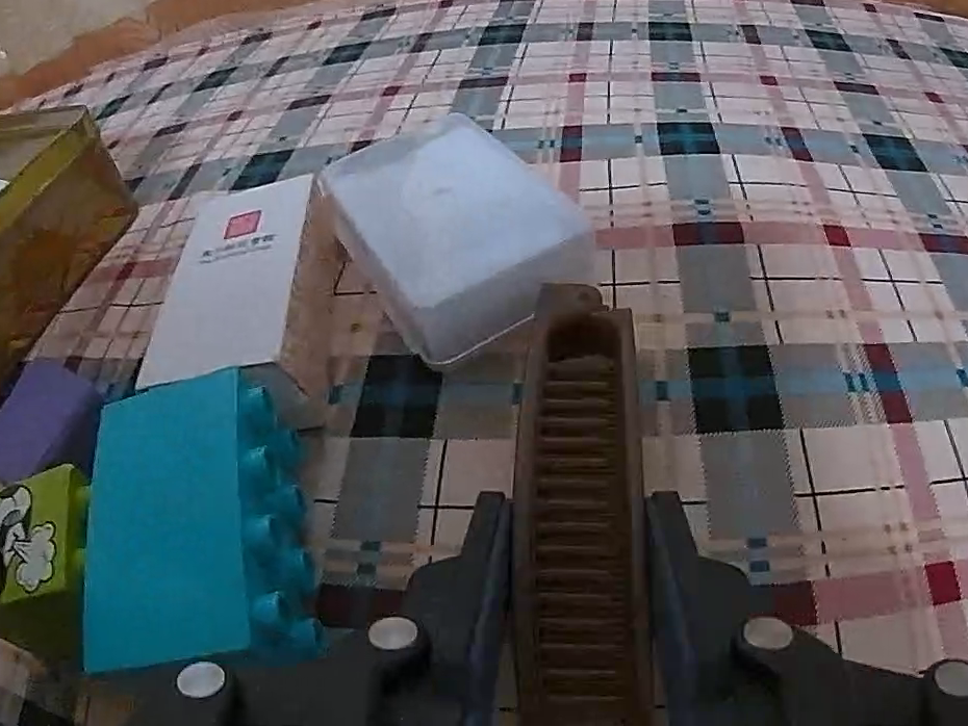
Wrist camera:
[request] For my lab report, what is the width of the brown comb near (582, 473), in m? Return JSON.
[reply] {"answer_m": 0.024}
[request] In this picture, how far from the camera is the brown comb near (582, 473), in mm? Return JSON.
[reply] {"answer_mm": 121}
